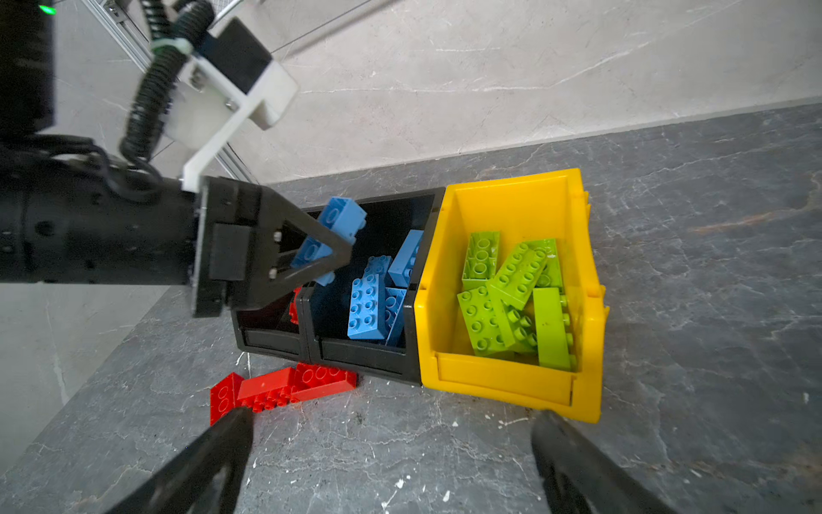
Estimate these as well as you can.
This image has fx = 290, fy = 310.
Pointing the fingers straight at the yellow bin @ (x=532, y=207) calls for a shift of 13.7 cm to the right and 0.1 cm up.
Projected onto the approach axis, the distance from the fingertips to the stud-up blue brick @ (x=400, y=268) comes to 21.4 cm.
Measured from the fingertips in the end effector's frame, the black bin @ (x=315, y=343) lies 7.4 cm to the left, 11.0 cm down and 15.3 cm forward.
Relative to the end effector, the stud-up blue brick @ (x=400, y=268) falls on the right.
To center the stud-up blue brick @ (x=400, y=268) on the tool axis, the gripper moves 1.1 cm to the right and 6.6 cm down.
